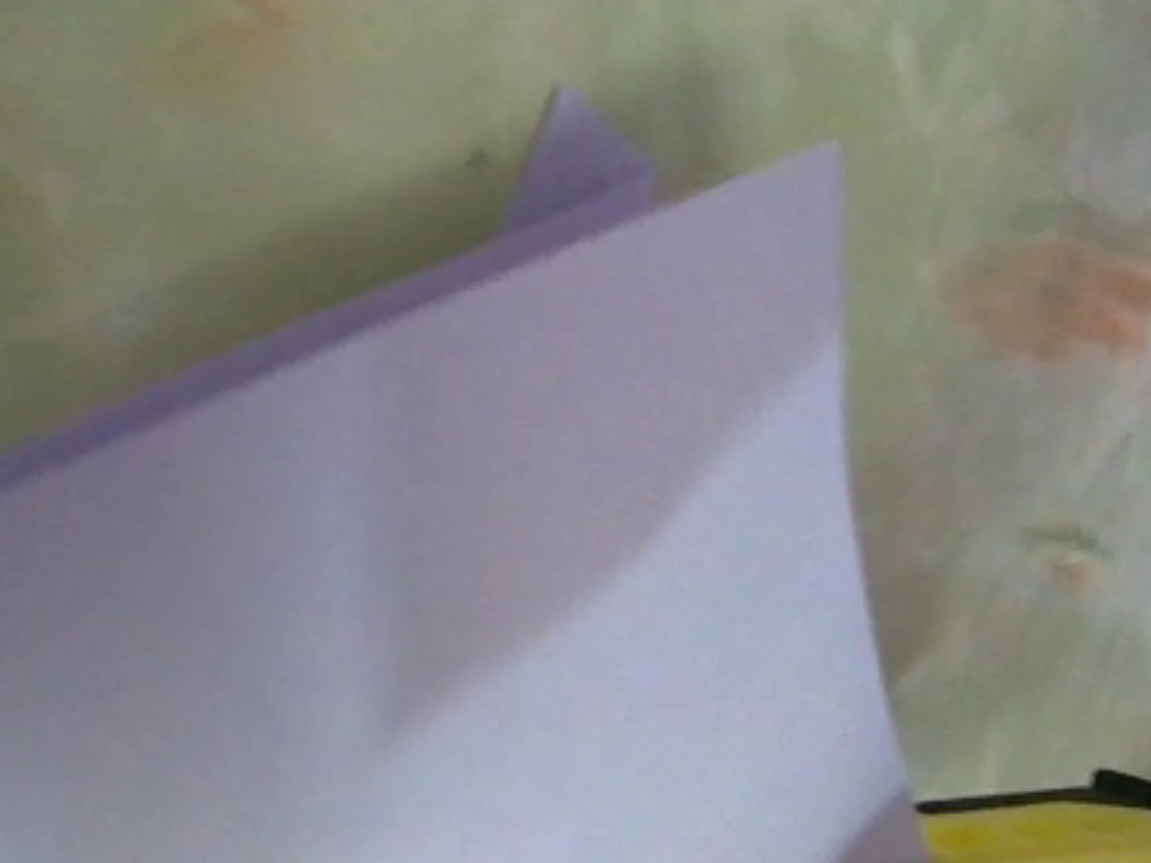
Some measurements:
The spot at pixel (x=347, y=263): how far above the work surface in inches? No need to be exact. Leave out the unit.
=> 0
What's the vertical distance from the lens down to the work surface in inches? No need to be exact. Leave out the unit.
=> 3
